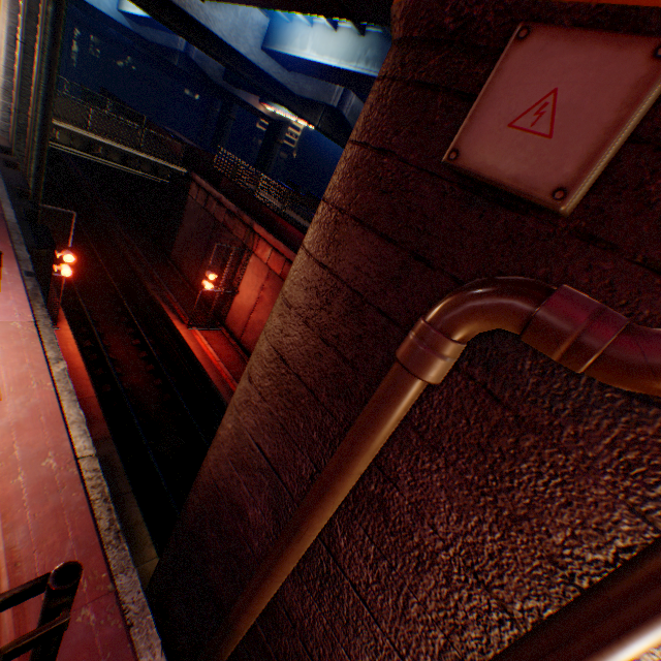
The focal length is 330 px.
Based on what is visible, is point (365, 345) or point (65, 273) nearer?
point (365, 345)

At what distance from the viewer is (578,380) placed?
4.63 ft

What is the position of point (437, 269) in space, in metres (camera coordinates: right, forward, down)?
(0.58, 1.80, -0.34)

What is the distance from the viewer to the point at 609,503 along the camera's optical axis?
135 centimetres

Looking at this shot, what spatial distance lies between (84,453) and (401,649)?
135 inches

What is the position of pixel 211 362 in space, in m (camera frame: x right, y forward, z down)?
(-5.80, 16.06, 1.53)

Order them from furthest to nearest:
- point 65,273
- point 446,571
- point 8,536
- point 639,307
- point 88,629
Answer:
point 65,273 > point 8,536 > point 88,629 > point 446,571 > point 639,307

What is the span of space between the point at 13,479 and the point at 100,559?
86cm

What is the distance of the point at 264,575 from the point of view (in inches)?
87.6

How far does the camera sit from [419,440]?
1873mm

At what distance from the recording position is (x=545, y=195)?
133 cm

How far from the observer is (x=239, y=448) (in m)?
2.98

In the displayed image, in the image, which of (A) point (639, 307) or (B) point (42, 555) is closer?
(A) point (639, 307)

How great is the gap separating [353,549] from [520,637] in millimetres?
1053

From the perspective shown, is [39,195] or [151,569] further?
[39,195]

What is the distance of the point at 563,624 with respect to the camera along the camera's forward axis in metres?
1.20

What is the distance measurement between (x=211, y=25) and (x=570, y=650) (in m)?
22.5

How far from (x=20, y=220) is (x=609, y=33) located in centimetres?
1028

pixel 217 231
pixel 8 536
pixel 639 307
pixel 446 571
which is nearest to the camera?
pixel 639 307

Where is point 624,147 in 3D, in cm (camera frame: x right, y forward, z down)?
(117, 132, -73)

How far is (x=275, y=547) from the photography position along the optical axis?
85.6 inches

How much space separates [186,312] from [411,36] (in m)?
19.0

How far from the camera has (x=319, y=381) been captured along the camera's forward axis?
2355 millimetres
